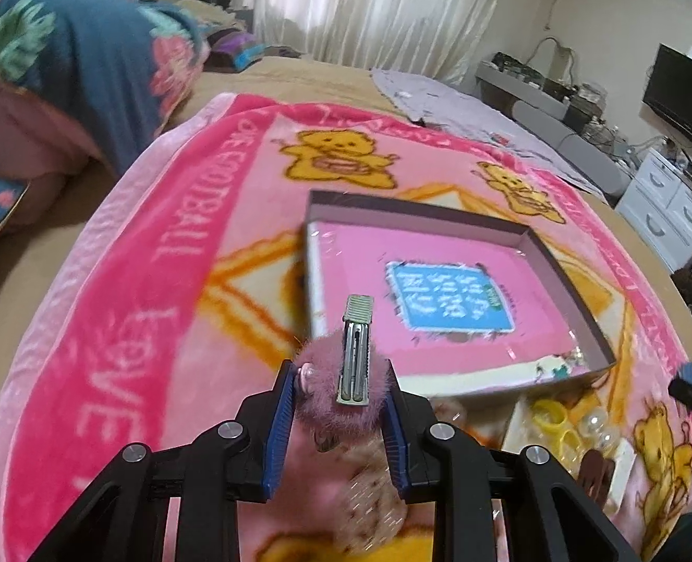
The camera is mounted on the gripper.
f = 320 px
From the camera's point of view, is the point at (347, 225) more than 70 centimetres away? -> No
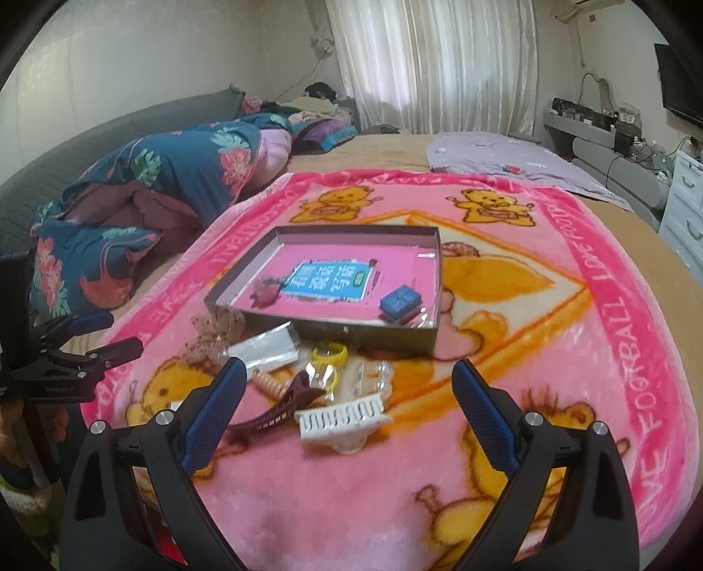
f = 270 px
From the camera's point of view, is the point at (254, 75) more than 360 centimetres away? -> No
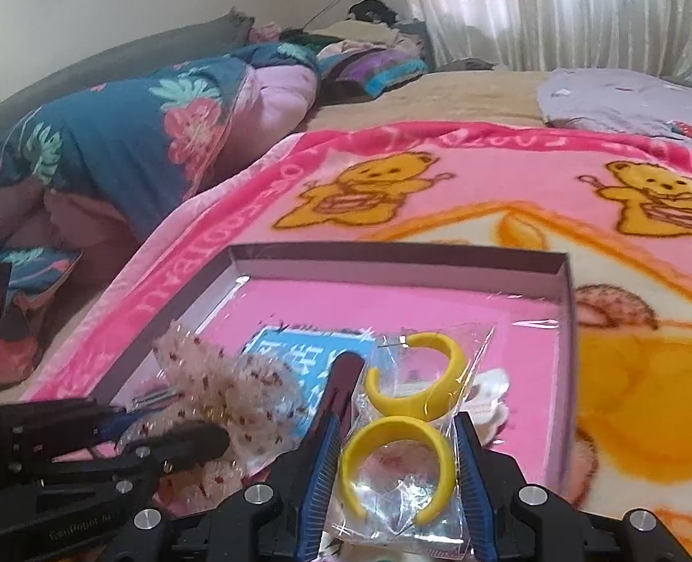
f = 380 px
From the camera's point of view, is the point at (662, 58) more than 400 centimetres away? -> No
